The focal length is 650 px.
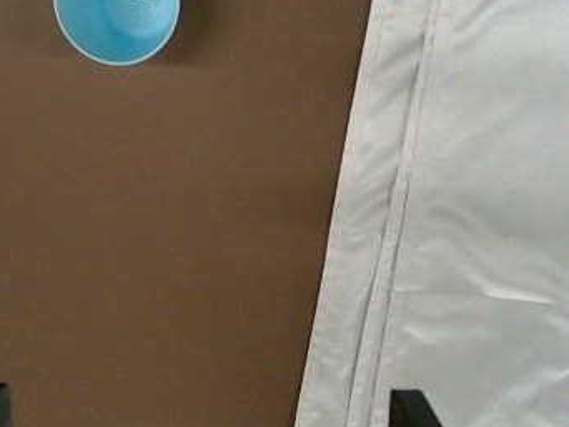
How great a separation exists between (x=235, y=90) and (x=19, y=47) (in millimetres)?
163

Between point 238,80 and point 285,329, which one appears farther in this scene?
point 285,329

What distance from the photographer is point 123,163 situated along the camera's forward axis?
1.592 feet

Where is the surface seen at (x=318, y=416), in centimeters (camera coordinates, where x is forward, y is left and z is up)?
(55.7, -2.8, -17.0)

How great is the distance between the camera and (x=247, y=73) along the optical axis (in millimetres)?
468

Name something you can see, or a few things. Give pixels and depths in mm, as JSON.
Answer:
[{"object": "cup", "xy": [117, 0], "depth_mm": 447}]

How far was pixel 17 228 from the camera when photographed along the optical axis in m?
0.497

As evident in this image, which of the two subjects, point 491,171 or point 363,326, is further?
point 363,326

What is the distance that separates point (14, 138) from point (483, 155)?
0.355 m

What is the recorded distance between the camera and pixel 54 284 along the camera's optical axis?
51.3cm

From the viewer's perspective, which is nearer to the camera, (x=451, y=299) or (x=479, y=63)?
(x=479, y=63)

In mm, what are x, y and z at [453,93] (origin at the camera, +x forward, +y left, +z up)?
(477, -123, 88)

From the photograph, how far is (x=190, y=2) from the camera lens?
1.480 feet

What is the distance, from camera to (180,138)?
481mm

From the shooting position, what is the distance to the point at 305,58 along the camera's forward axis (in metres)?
0.467

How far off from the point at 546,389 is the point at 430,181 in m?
0.209

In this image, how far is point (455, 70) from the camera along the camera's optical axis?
1.547ft

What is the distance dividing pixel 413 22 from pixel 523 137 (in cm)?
12.0
